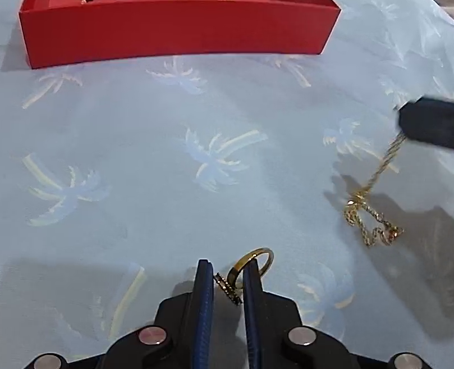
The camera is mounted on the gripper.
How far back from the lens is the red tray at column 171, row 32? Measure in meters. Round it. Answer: About 0.22 meters.
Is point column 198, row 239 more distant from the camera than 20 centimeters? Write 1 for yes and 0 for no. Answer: 0
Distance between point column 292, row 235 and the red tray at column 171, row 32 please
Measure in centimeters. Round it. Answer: approx 16 centimeters
